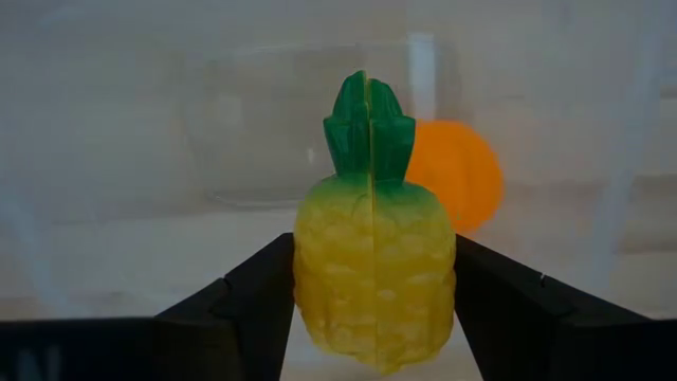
Question: Give the range difference of pixel <50, 290> relative to pixel <507, 119>.
Answer: 1.2in

Question: From where this photo was taken, how far away is pixel <16, 162>?
Answer: 6.9in

Question: distance from pixel <426, 29> to pixel <507, 119>?
Answer: 2.4in

Question: Which sits further from the lens, pixel <551, 319> or pixel <426, 29>?
Answer: pixel <426, 29>

Question: Camera distance of pixel <174, 22>?
Answer: 6.0in

Question: For this image, determine the depth of pixel <444, 135>.
Answer: 6.1in

